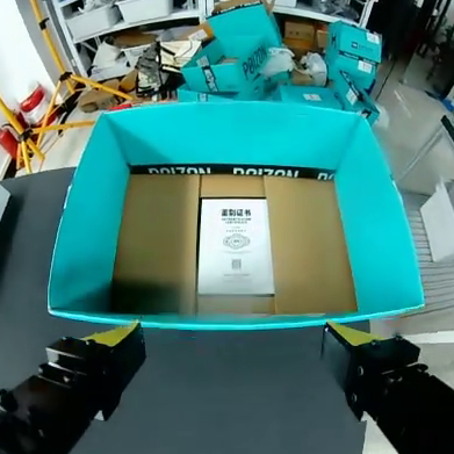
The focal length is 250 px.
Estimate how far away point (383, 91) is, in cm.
175.4
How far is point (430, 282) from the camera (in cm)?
100.7
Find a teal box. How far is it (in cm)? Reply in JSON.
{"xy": [250, 134], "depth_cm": 34.6}
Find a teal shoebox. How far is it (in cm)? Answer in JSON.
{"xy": [353, 98], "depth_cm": 117.0}
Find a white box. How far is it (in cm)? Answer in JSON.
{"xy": [235, 261], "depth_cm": 37.4}
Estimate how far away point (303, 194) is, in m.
0.413
